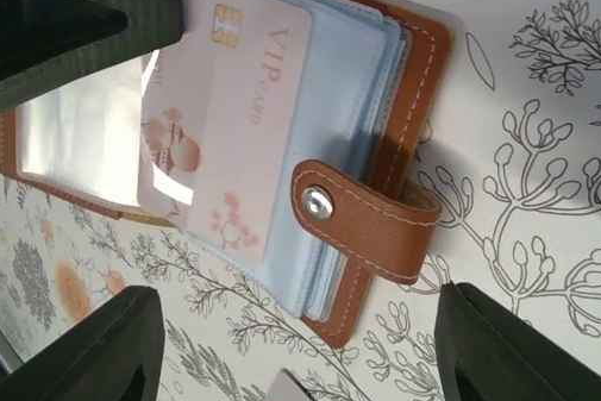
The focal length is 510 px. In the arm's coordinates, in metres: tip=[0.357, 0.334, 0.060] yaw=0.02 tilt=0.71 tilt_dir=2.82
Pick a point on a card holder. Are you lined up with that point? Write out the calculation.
Card holder: at (375, 220)
Spot straight below the gripper: (400, 247)
Gap right in the image: about -0.006 m
Gap up in the image: about 0.006 m
Image right, in the arm's axes = (cos(yaw), sin(yaw)) = (cos(0.02), sin(0.02)) = (1.000, 0.020)
Image up, in the arm's axes = (-sin(yaw), cos(yaw)) = (-0.020, 1.000)
Move = gap right * image right + gap up * image up = -0.006 * (1.000, 0.020) + 0.006 * (-0.020, 1.000) = (-0.006, 0.006) m
Target = tip + move = (0.357, 0.334) + (-0.006, 0.006) = (0.351, 0.340) m
Length of the move = sqrt((-0.006)^2 + 0.006^2) = 0.008 m
Lined up (within 0.02 m)? 0.008 < 0.02, so yes
